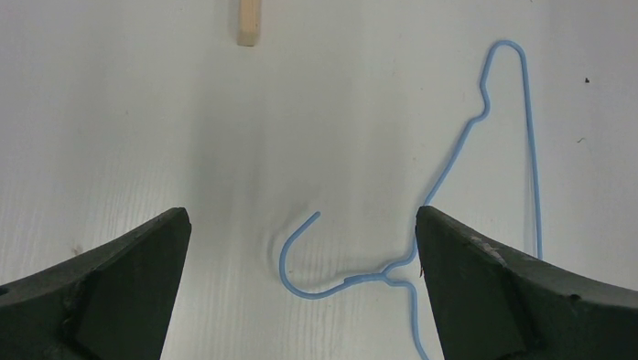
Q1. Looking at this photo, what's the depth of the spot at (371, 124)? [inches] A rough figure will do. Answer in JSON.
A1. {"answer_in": 12}

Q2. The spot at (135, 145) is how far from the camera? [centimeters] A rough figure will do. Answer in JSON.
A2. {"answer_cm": 26}

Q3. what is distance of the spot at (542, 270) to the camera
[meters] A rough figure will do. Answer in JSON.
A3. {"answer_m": 0.09}

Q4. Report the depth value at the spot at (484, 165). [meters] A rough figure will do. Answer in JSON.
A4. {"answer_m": 0.33}

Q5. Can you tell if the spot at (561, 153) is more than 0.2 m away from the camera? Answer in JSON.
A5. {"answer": true}

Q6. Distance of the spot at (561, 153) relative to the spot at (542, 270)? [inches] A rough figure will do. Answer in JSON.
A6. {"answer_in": 12}

